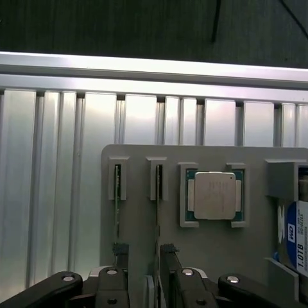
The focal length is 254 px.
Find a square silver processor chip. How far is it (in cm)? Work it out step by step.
Position in the image: (215, 196)
Edges: (214, 172), (214, 219)
Size in the image = 219 - 172 = 47 px
Real size ≈ 4.3 cm
Distance = focal length · real size / size in the image = 254 · 4.3 / 47 = 23.2 cm
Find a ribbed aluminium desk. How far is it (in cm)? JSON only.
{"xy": [11, 193], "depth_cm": 24.3}
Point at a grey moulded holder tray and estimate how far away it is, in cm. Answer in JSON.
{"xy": [133, 159], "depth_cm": 24.2}
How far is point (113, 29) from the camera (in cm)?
111.9
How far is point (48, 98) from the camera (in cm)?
24.8
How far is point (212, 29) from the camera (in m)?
1.12
